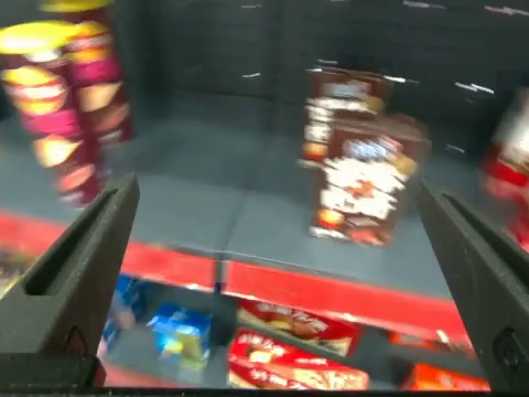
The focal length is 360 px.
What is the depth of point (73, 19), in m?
0.439
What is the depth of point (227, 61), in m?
0.559
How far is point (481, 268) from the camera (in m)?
0.086
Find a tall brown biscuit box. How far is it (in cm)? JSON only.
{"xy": [379, 148], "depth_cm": 33.7}
